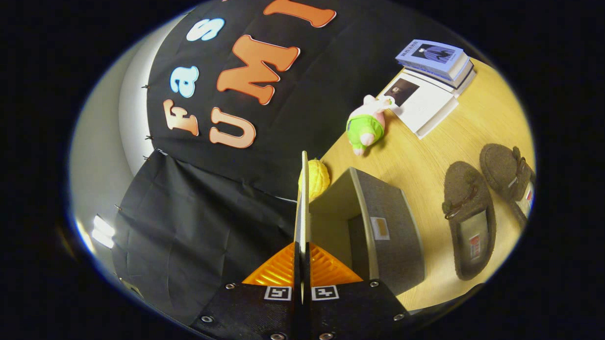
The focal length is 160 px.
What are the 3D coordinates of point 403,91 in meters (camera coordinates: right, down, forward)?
(0.311, -0.283, 0.369)

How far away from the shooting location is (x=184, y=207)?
858 millimetres

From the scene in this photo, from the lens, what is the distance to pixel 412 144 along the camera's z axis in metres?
0.343

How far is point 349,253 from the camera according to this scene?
356 mm

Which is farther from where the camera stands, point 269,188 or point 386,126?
point 269,188

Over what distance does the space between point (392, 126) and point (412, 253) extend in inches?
16.54

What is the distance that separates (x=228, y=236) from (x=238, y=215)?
18.4 cm

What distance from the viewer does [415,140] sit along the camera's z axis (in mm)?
336

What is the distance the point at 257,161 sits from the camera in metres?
1.024

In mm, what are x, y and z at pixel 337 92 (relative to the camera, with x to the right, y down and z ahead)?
(155, -397, 629)

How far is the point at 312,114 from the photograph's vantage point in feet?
2.406

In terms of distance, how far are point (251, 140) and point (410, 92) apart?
0.833 metres

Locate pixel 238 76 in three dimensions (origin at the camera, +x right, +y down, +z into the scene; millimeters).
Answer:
(-298, -507, 583)

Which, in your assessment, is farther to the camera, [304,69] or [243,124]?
[243,124]

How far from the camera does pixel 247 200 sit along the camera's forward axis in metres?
1.083

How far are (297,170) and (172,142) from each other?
99.8cm

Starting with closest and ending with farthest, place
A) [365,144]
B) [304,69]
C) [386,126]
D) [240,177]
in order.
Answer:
[365,144]
[386,126]
[304,69]
[240,177]

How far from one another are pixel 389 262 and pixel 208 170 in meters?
1.280

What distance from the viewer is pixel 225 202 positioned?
1026mm

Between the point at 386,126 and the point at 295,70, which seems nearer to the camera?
the point at 386,126

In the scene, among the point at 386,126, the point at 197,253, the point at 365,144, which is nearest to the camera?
the point at 365,144

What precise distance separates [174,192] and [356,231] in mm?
1183

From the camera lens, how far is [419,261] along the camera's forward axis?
17.3 centimetres
